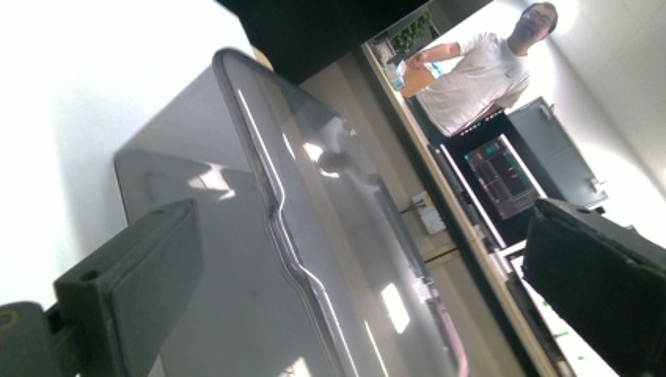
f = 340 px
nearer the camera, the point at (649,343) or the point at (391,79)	point at (649,343)
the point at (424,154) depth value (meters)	1.39
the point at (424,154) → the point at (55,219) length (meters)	1.34
